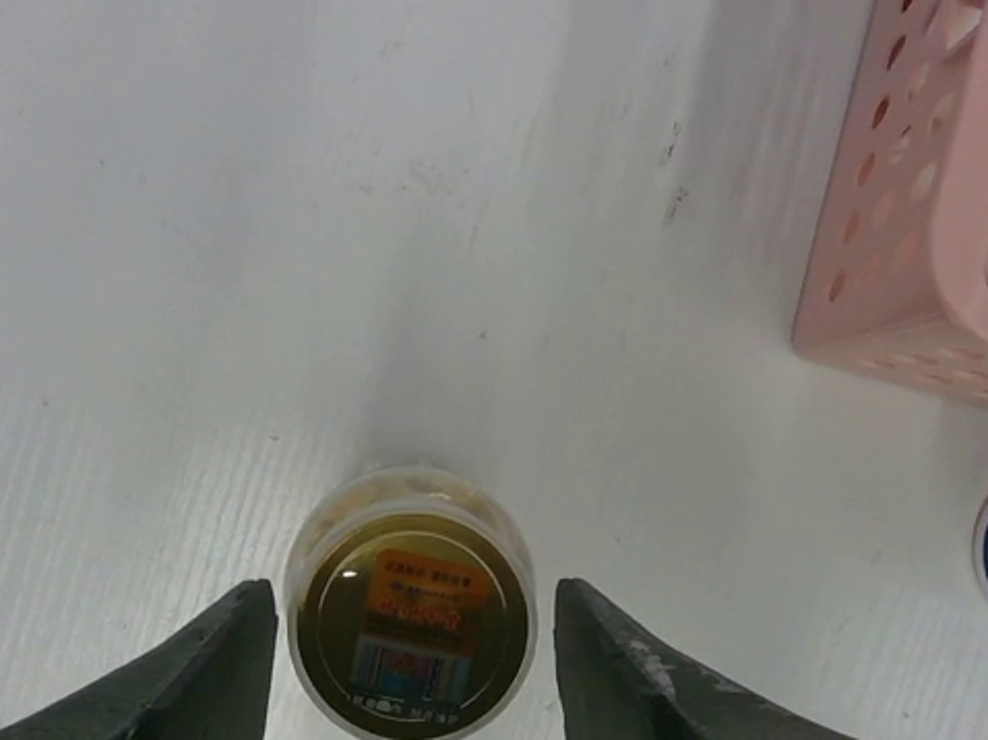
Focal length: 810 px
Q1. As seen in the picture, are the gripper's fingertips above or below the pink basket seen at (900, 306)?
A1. below

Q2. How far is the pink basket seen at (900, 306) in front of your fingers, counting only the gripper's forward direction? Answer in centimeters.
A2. approximately 4.8cm

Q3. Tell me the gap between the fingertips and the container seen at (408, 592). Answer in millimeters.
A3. approximately 27mm

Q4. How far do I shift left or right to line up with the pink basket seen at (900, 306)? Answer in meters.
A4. 0.097m right

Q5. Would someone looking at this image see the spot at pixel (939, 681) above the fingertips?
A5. no

